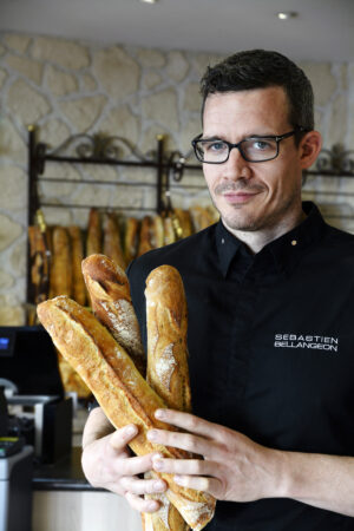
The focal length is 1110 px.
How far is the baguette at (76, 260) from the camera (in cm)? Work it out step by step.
Opposite edges: (74, 225), (80, 304)
Real size: about 29.0 cm
Apparent size = sqrt((80 - 74)^2 + (304 - 225)^2) = 79 px
Distance from the camera = focal length * real size / apparent size = 1110 * 29.0 / 79 = 407.5 cm
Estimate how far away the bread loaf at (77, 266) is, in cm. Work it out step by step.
Opposite edges: (75, 226), (81, 304)
Real size: about 28.9 cm
Apparent size = sqrt((81 - 75)^2 + (304 - 226)^2) = 78 px
Distance from the camera = focal length * real size / apparent size = 1110 * 28.9 / 78 = 411.3 cm
